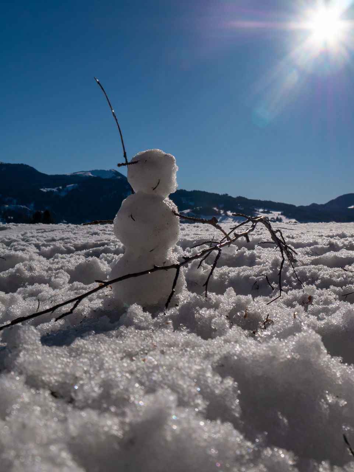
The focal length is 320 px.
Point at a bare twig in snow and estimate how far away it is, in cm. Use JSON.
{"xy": [98, 222], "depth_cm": 42.8}
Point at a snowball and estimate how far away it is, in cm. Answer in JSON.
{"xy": [147, 223], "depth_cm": 44.0}
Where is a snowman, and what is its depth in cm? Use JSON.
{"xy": [148, 231], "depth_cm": 44.2}
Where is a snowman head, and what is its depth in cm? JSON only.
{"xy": [153, 173], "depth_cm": 45.0}
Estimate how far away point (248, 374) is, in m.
0.29
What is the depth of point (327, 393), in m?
0.28
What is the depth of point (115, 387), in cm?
25.3
